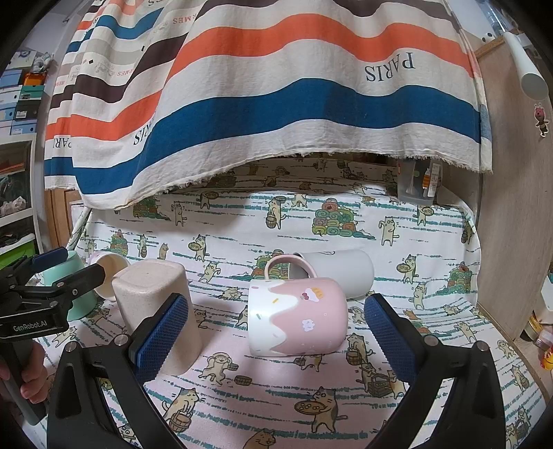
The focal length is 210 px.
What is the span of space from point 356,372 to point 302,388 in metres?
0.058

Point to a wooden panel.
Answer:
(512, 225)

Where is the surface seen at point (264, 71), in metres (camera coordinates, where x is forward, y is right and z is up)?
(0.267, -0.018, 0.258)

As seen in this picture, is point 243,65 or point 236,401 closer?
point 236,401

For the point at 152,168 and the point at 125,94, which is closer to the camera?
the point at 152,168

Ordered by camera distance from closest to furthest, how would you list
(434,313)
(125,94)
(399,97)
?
(399,97), (434,313), (125,94)

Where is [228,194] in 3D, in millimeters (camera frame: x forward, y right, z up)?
(369, -85, 70)

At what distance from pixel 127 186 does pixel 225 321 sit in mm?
312

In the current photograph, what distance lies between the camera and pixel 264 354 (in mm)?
181

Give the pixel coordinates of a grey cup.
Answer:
[340, 276]

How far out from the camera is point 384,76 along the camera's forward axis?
10.56 inches

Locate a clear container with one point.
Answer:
(420, 183)

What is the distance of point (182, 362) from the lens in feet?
0.552

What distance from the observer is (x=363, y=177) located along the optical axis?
45.9 cm

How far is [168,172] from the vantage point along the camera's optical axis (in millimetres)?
272

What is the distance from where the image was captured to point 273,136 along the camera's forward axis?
30.5cm

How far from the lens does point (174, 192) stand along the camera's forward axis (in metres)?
0.388

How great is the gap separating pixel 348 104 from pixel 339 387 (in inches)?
14.74

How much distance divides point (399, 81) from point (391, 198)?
21.2 centimetres

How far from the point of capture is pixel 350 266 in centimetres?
27.9
